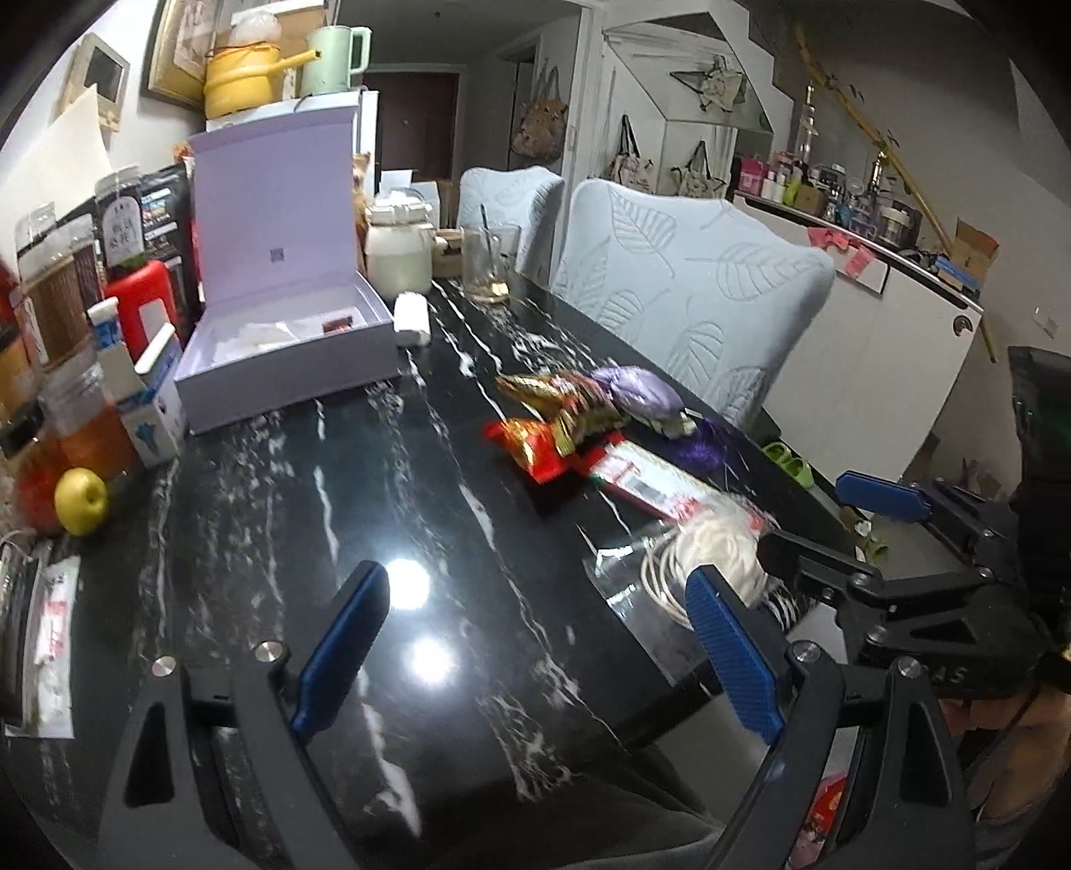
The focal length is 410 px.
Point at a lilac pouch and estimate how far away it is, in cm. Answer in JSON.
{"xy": [637, 391], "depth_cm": 29.9}
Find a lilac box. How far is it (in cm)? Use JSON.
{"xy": [273, 185], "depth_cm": 36.1}
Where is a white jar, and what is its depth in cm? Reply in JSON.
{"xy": [399, 243], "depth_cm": 47.2}
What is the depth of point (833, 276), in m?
0.307
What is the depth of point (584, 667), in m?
0.184
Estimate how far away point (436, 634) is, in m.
0.192
